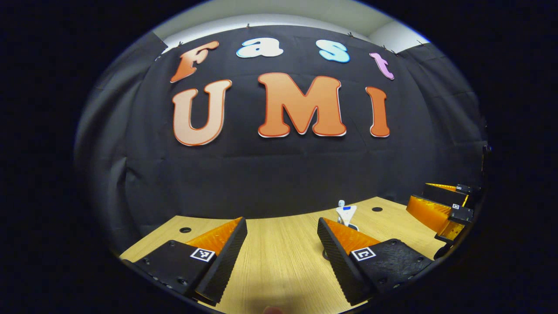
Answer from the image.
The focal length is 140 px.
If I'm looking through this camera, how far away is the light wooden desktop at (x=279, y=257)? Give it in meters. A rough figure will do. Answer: 0.35 meters
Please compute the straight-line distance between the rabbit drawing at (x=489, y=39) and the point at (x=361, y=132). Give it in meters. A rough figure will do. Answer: The camera can't see the rabbit drawing from here.
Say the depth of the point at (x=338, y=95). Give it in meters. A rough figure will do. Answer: 0.50 meters
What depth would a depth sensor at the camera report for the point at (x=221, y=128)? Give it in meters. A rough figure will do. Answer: 0.50 meters
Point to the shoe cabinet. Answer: I can't tell, because I don't see any shoe cabinet.
